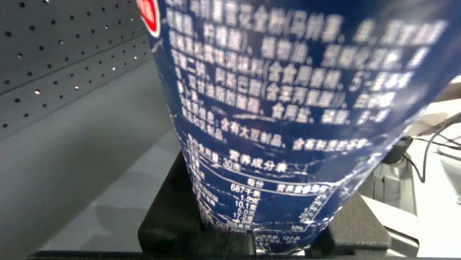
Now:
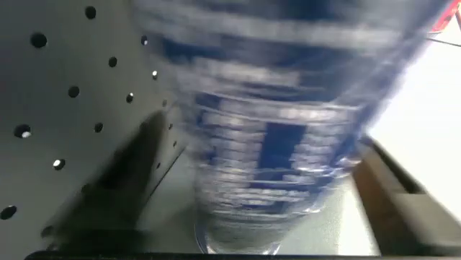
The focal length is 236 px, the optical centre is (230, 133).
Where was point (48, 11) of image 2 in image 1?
out of view
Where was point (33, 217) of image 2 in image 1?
[26, 64]
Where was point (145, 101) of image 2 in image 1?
[86, 41]
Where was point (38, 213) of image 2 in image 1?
[28, 64]
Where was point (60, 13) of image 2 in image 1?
out of view
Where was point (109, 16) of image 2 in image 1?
out of view
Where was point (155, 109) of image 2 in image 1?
[91, 48]
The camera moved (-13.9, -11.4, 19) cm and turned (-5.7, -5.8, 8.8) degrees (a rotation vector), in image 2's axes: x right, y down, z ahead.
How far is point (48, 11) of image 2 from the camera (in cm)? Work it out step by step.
Same point in image 1: out of view, so can't triangulate
Depth by eye ≈ 8.6 cm
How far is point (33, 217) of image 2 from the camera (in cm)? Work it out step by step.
Same point in image 1: (26, 64)
Lens distortion: small
Without the rotation = (26, 64) rotated by (5.7, 5.8, -8.8) degrees = (51, 73)
Disparity in y = 73 - 217 = -144 px
Pixels from centre = 73 - 133 = -60 px
Depth = (focal length · move down - pixels from centre · move ahead) / disparity = (236 · (-11.4) - (-60) · 19) / (-144) = (-2690.4 - (-1140)) / (-144) = -1550.4 / (-144) = 10.8 cm
